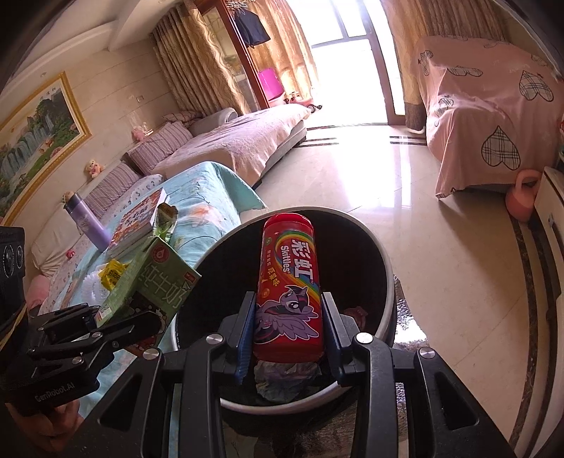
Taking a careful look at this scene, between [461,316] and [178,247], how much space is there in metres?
0.703

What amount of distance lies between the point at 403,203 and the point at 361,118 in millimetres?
1424

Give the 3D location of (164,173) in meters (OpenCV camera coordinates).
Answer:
(-0.976, -0.546, 1.504)

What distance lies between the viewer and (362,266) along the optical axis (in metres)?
0.195

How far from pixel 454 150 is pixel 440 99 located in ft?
1.018

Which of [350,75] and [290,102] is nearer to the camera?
[350,75]

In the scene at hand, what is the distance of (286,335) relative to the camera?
0.296ft

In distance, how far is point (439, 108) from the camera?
1.979 ft

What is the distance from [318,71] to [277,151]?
1899mm

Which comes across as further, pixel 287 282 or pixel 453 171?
pixel 453 171

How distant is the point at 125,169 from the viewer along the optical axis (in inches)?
62.53

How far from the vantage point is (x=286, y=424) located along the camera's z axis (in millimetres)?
103

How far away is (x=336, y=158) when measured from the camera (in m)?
1.320

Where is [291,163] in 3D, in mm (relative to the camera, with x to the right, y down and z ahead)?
(43, -537, 1446)

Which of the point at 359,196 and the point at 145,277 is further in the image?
the point at 359,196

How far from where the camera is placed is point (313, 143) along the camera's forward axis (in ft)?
5.319

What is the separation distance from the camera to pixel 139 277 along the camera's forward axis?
0.121 meters
